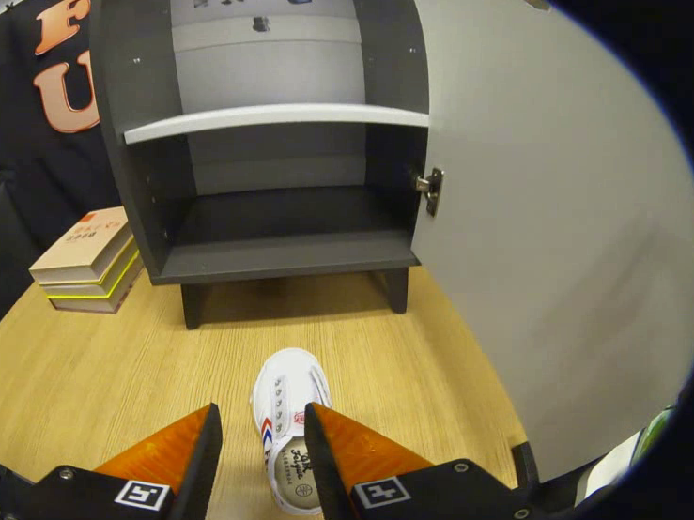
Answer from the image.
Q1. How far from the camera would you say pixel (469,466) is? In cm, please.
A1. The z-distance from the camera to pixel (469,466) is 7.2 cm.

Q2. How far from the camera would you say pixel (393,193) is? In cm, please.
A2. The z-distance from the camera to pixel (393,193) is 47.7 cm.

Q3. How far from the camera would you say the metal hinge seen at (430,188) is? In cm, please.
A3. The z-distance from the camera to the metal hinge seen at (430,188) is 33.1 cm.

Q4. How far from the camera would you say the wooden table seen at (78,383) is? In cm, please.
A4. The z-distance from the camera to the wooden table seen at (78,383) is 26.1 cm.

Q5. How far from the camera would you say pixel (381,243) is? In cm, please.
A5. The z-distance from the camera to pixel (381,243) is 39.9 cm.

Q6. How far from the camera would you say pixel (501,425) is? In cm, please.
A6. The z-distance from the camera to pixel (501,425) is 27.3 cm.

